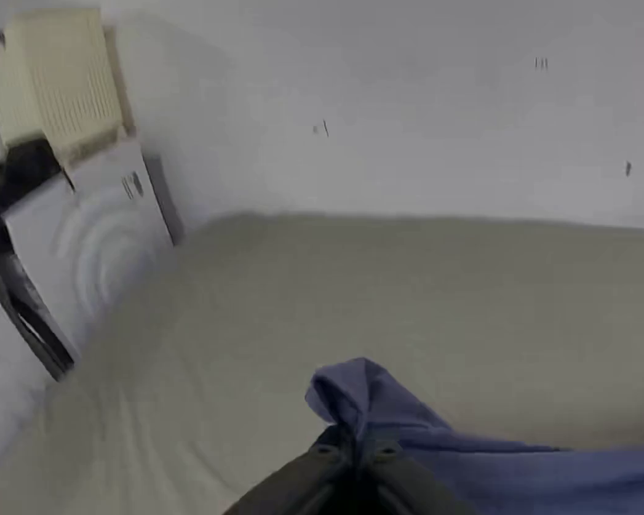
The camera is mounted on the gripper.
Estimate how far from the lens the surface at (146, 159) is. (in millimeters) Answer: 1214
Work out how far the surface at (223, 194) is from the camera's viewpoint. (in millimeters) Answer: 1216
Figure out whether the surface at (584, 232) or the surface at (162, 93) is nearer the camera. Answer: surface at (584, 232)
